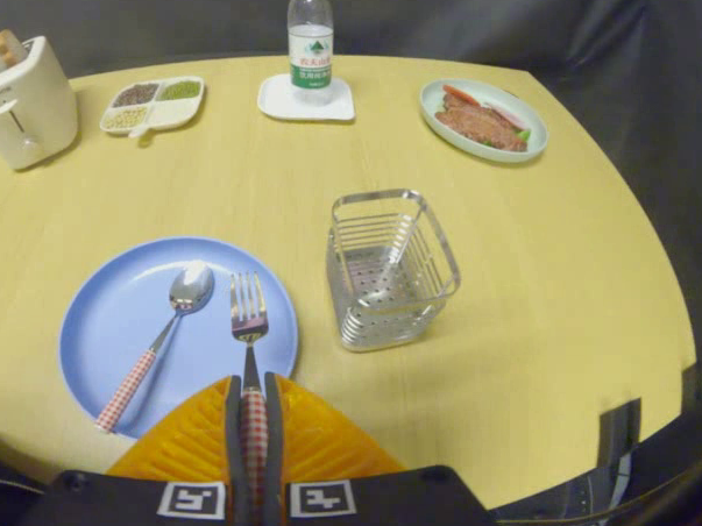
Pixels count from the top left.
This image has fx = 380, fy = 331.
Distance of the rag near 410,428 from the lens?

I don't see a rag.

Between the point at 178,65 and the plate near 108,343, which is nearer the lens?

That would be the plate near 108,343.

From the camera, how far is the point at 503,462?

About 26.4cm from the camera.

